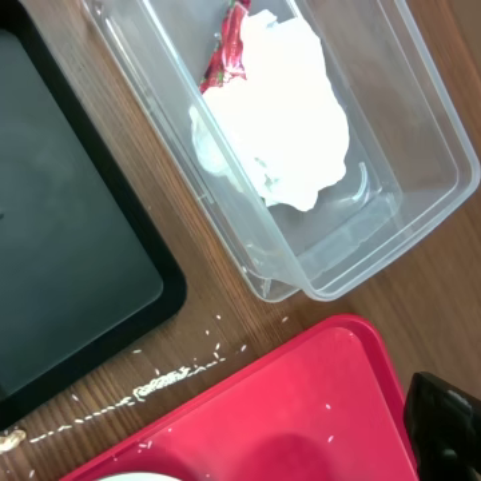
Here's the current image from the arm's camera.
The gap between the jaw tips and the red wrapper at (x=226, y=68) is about 13 in.
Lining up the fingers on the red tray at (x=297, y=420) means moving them 4 in to the right and 10 in down.
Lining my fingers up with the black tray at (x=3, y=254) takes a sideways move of 6 in to the left.
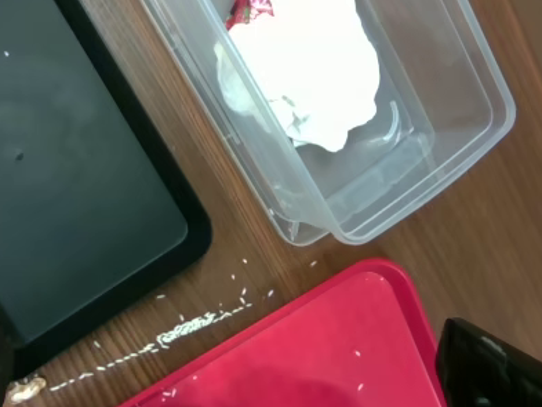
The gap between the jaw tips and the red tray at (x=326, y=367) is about 14 in.
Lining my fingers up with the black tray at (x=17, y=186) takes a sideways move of 6 in to the left.
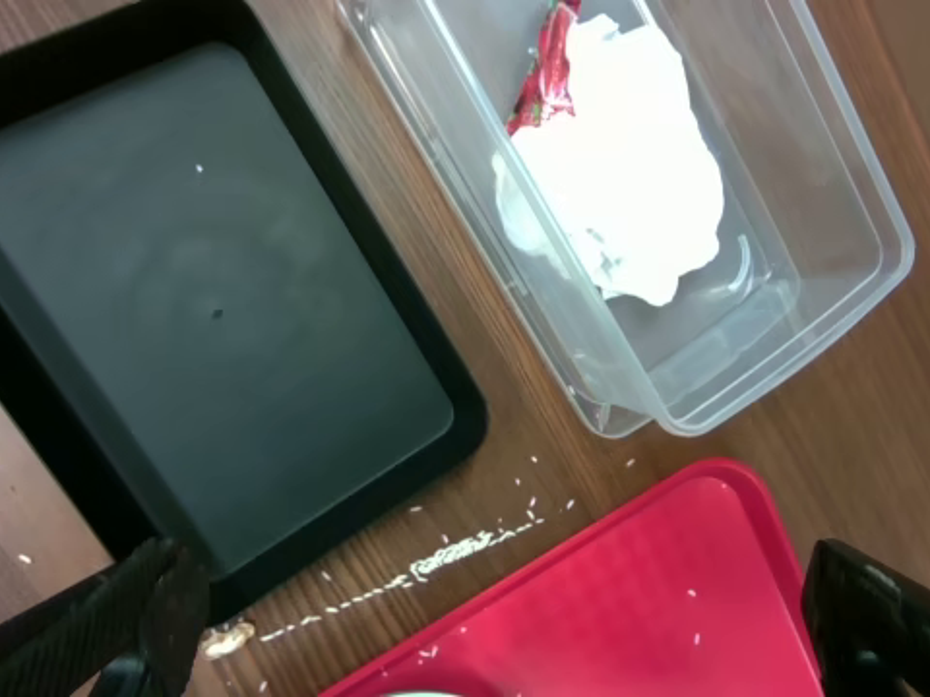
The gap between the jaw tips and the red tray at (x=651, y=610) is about 14 in.
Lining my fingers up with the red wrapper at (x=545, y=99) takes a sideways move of 1 in to the right.
